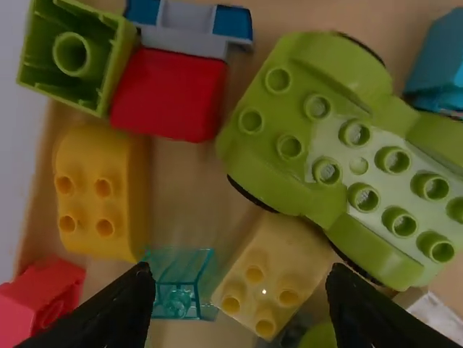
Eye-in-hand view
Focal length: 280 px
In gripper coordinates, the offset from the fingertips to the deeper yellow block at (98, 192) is 56 millimetres left, 17 millimetres up and 29 millimetres forward.
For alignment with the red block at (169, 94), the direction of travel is left.
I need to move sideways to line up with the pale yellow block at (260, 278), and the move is 9 millimetres right.
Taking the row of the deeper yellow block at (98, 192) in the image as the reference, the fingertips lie below it.
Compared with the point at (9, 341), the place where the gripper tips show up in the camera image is higher.
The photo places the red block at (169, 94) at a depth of 95 millimetres.
